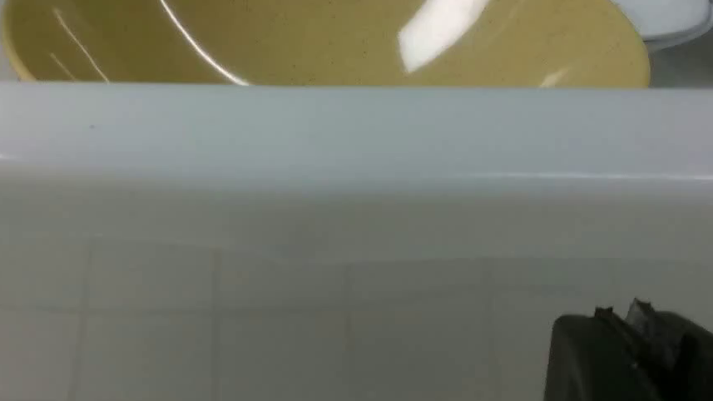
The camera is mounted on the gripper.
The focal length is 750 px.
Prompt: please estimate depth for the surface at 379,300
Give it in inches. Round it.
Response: 7 inches

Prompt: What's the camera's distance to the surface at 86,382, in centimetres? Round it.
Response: 21 centimetres

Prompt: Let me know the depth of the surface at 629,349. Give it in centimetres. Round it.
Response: 10 centimetres

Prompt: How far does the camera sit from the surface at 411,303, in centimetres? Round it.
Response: 18 centimetres

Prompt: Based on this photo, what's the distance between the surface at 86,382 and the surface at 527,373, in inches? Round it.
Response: 5 inches

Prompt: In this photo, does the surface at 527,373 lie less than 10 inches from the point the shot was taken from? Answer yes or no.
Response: yes

